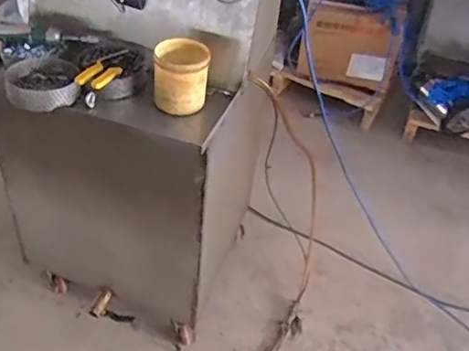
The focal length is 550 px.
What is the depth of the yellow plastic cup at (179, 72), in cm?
102.2
